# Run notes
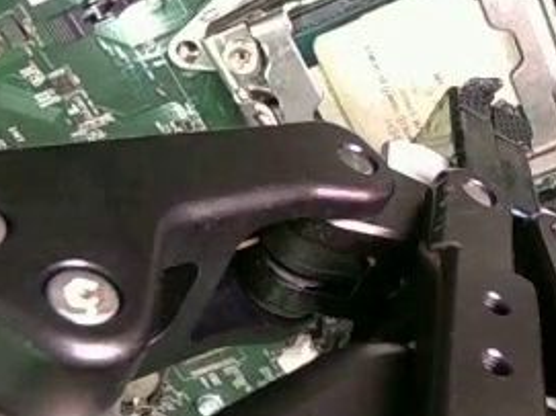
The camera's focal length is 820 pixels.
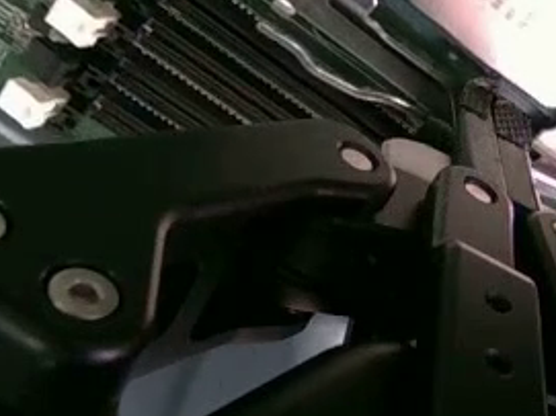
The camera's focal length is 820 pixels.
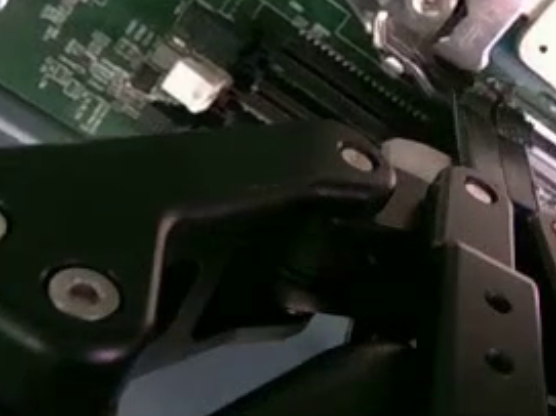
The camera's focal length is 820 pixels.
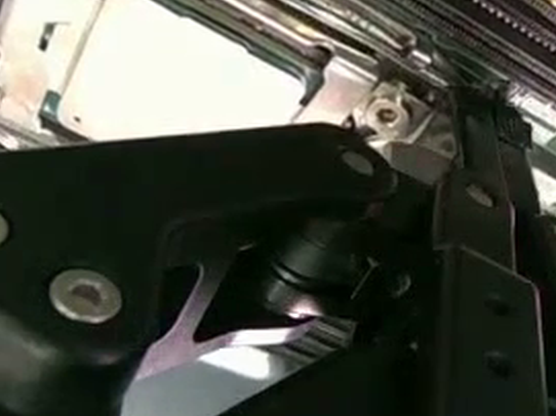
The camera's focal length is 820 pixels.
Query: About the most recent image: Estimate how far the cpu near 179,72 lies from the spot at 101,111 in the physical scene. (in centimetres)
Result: 2.1cm.
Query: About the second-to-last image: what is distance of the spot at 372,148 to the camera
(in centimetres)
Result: 12.0cm.
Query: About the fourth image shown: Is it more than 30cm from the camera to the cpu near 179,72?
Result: No.
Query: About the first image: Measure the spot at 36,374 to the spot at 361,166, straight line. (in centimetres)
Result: 5.9cm.
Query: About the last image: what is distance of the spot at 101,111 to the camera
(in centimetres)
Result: 16.6cm.
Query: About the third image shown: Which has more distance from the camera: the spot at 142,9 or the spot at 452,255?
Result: The spot at 142,9.
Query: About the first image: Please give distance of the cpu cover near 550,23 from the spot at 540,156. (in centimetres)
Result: 3.6cm.
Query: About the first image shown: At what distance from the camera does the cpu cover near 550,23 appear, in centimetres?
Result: 17.8cm.
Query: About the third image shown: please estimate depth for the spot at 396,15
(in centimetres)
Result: 14.1cm.
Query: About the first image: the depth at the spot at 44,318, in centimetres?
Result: 7.4cm.
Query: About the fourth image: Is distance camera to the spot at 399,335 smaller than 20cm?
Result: Yes.
